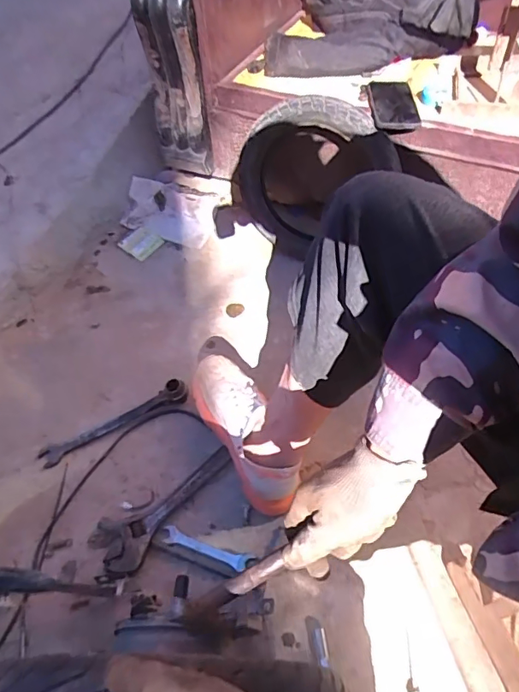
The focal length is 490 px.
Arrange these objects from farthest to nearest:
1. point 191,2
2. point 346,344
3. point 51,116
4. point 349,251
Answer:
point 51,116, point 191,2, point 346,344, point 349,251

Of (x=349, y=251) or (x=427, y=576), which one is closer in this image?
(x=349, y=251)

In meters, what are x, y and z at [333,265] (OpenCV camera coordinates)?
(0.081, -0.088, 0.530)

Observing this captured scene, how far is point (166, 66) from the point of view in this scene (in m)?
0.932

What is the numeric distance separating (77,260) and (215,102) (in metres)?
0.474

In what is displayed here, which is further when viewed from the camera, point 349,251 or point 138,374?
point 138,374

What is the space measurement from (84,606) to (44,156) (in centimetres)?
98.1

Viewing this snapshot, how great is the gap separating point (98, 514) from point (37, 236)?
591mm

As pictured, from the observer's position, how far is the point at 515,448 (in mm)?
431

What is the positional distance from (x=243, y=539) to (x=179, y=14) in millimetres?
867

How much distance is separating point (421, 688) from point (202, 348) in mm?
644

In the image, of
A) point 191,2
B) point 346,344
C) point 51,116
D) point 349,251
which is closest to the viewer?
point 349,251

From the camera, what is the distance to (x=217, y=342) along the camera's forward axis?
0.999 m

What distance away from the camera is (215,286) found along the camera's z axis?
1080 mm

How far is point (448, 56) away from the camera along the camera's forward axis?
3.133 ft

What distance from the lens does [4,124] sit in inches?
47.04

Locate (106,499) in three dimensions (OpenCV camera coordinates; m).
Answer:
(-0.246, 0.245, 0.823)

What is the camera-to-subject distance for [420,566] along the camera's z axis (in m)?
0.717

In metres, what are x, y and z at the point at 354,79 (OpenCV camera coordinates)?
(0.190, -0.535, 0.950)

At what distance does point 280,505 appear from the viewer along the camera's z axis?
75.5 cm

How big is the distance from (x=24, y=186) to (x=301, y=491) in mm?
1014

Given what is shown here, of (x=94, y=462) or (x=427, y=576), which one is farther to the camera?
(x=94, y=462)

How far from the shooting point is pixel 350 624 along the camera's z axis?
685mm
